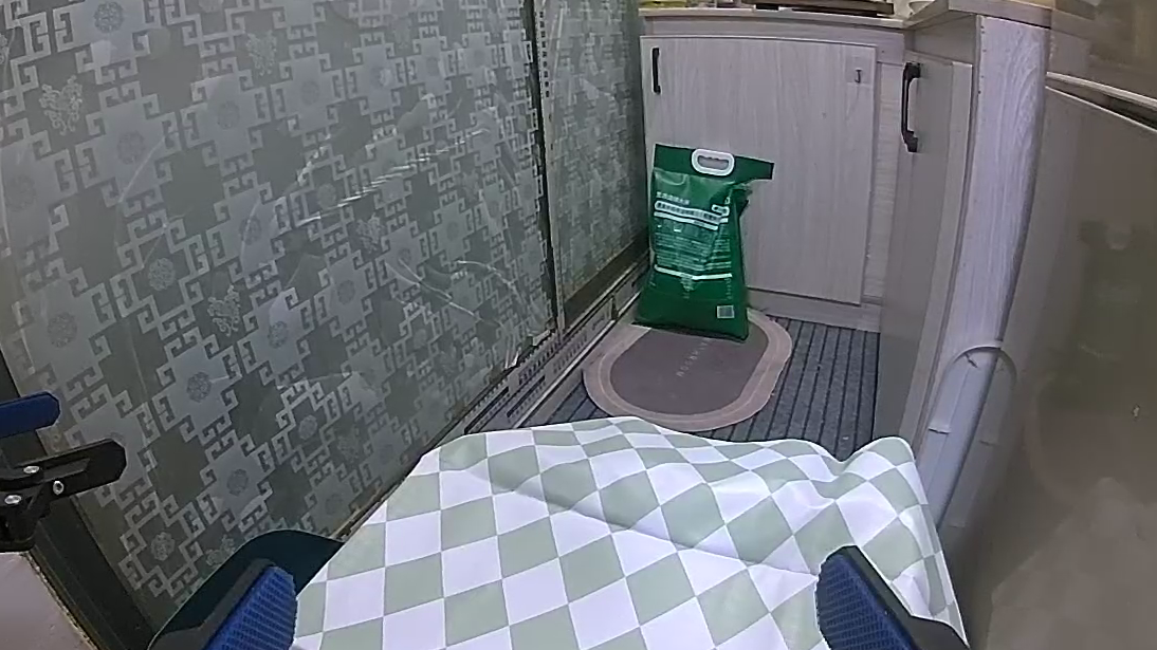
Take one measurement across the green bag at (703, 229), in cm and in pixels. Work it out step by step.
True size ≈ 41.3 cm
Edges: (688, 329), (715, 151)
Size in the image = sqrt((715 - 688)^2 + (329 - 151)^2) = 180 px
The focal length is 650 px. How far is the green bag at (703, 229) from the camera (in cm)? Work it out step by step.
Depth = focal length * true size / size in the image = 650 * 41.3 / 180 = 149.1 cm
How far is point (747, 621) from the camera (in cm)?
27.0
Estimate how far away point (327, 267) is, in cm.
69.4
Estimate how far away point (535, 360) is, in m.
1.176
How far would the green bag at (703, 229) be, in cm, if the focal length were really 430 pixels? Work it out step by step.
Depth = focal length * true size / size in the image = 430 * 41.3 / 180 = 98.7 cm
